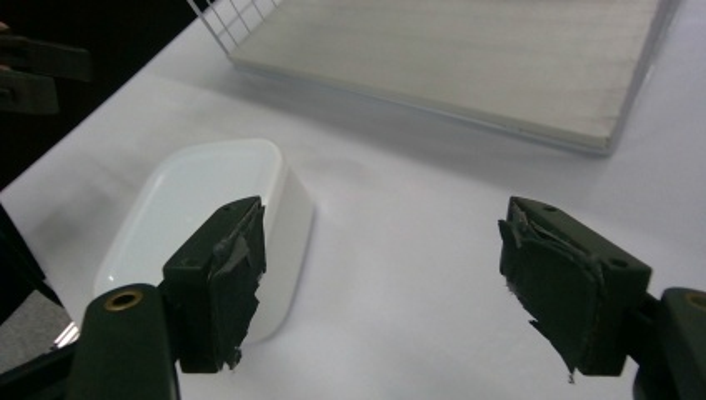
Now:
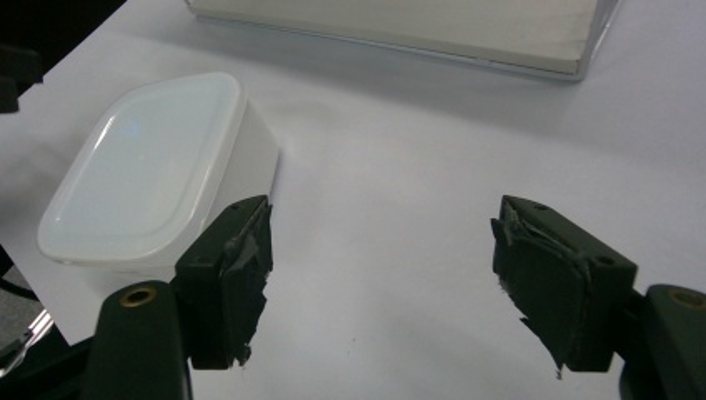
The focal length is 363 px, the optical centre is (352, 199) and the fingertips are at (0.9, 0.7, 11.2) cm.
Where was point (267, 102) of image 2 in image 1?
[304, 159]
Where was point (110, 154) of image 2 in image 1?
[160, 211]
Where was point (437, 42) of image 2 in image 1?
[467, 109]
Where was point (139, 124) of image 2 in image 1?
[186, 182]
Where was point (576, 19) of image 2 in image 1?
[606, 95]
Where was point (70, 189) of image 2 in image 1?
[123, 245]
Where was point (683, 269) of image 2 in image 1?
out of view
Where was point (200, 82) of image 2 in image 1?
[245, 148]
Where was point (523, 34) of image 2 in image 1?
[553, 106]
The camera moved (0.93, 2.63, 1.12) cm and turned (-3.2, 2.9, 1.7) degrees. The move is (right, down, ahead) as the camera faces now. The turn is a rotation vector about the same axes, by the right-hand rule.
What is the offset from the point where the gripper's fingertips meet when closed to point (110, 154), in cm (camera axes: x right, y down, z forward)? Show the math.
In image 1: (160, 211)
Lens distortion: small
Corrected for the turn = (160, 211) rotated by (3.2, -2.9, -1.7) degrees = (136, 197)
Shift in y = 197 − 154 = 43 px
Pixels from centre = 197 − 199 = -2 px
Depth = (focal length × move down − pixels from centre × move ahead) / shift = (363 × 2.63 − (-2) × 1.12) / 43 = (954.69 − (-2.24)) / 43 = 956.93 / 43 = 22.3 cm
Right of the camera = (x − centre x) × depth / focal length = (110 − 352) × 22.3 / 363 = -14.9 cm
Down from the camera = (y − centre y) × depth / focal length = (154 − 199) × 22.3 / 363 = -2.8 cm
From the fingertips = (right, down, depth) − fingertips = (-14.9, -2.8, 22.3) − (0.9, 0.7, 11.2) = (-15.8, -3.5, 11.1) cm
Between the fingers? no
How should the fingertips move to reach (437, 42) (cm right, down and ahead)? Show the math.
In image 1: (467, 109)
Lens distortion: small
Corrected for the turn = (467, 109) rotated by (3.2, -2.9, -1.7) degrees = (446, 86)
Shift in y = 86 − 42 = 44 px
Pixels from centre = 86 − 199 = -113 px
Depth = (focal length × move down − pixels from centre × move ahead) / shift = (363 × 2.63 − (-113) × 1.12) / 44 = (954.69 − (-126.56)) / 44 = 1081.25 / 44 = 24.6 cm
Right of the camera = (x − centre x) × depth / focal length = (437 − 352) × 24.6 / 363 = 5.8 cm
Down from the camera = (y − centre y) × depth / focal length = (42 − 199) × 24.6 / 363 = -10.6 cm
From the fingertips = (right, down, depth) − fingertips = (5.8, -10.6, 24.6) − (0.9, 0.7, 11.2) = (4.9, -11.3, 13.4) cm
Between the fingers? no
